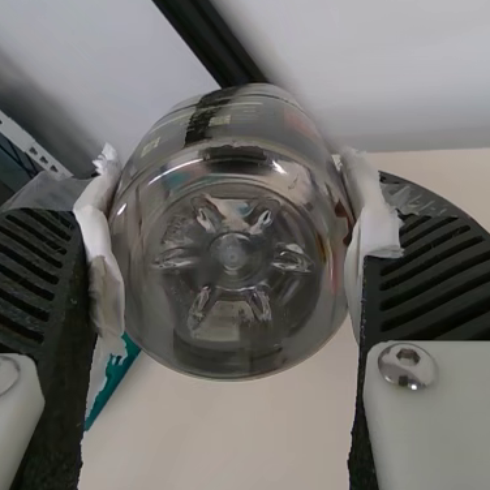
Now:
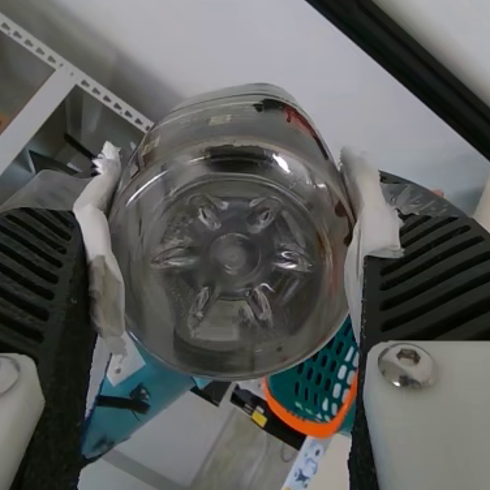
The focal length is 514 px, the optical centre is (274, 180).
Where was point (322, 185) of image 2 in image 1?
moved
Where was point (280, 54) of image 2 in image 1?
out of view
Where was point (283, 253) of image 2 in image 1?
moved
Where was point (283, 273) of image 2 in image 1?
moved
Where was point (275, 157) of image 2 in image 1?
moved
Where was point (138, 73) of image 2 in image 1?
out of view
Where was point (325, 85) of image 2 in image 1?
[114, 28]
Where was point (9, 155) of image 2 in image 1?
out of view
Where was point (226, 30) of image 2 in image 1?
out of view
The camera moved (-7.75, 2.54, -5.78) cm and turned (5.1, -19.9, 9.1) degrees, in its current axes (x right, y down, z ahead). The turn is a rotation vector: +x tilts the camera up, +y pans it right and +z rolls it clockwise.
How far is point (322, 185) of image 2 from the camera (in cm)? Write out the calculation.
Match in image 1: it moved, so can't triangulate
Depth ≈ 10.5 cm
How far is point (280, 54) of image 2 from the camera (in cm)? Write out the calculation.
Match in image 1: out of view, so can't triangulate
Depth ≈ 86.5 cm
